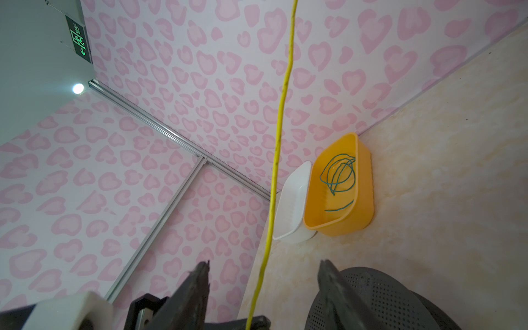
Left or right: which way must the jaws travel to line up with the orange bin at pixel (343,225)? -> Right.
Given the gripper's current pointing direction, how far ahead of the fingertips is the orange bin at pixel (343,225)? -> Around 21.6 cm.
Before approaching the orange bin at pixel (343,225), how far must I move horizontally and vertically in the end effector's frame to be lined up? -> 16.5 cm to the right / 17.8 cm down.
